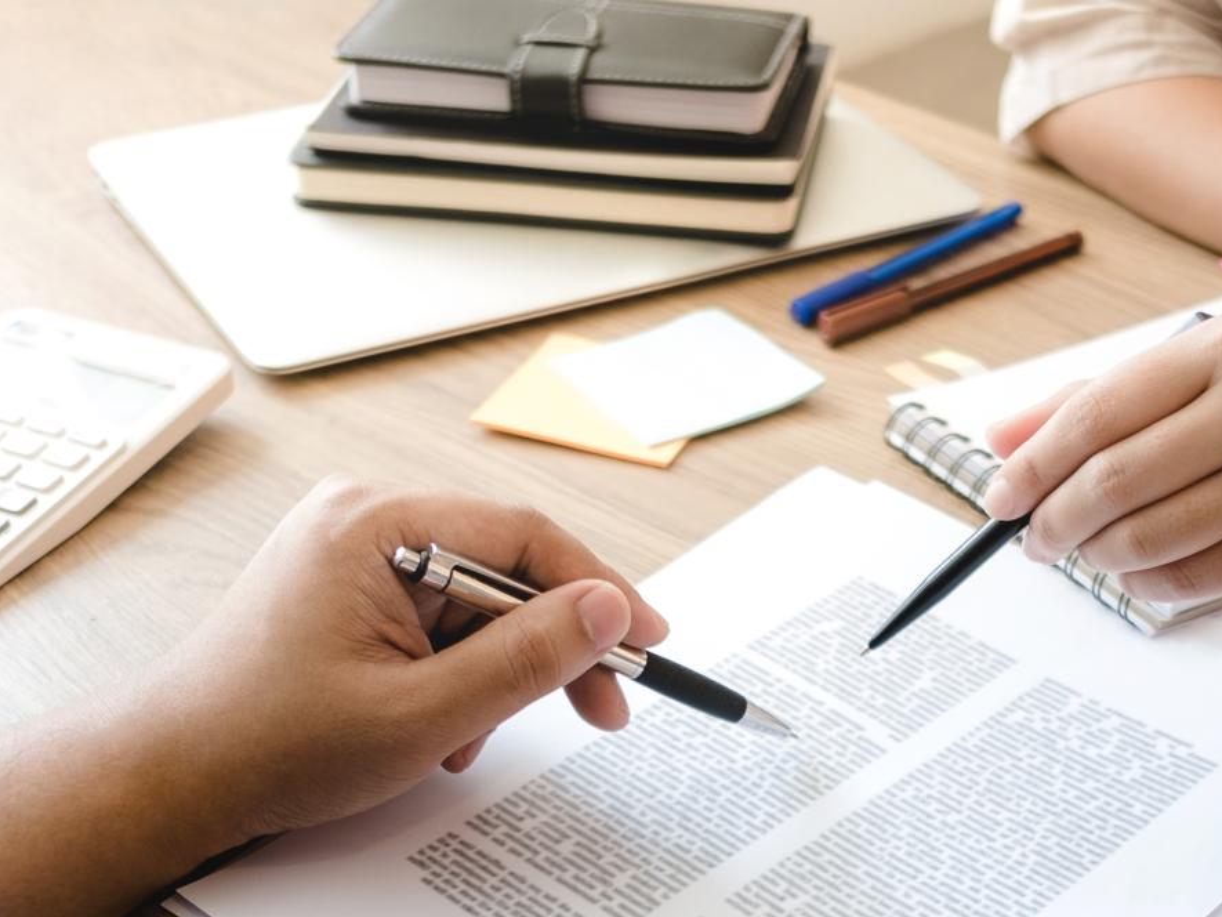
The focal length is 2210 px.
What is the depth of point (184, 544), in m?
0.687
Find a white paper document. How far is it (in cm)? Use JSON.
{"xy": [854, 816], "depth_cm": 60.2}
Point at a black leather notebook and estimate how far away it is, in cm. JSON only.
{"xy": [593, 145], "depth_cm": 81.1}
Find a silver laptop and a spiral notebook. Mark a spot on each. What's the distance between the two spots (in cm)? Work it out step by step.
Silver laptop: pixel (445, 264), depth ≈ 80.6 cm
Spiral notebook: pixel (1037, 379), depth ≈ 76.1 cm
Difference across the image ≈ 21.6 cm
Depth difference = 80.6 − 76.1 = 4.5 cm
Straight-line distance = √(difference across the image² + depth difference²) = √(21.6² + 4.5²) = 22.1 cm
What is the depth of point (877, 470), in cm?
73.2
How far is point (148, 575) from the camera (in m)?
0.675
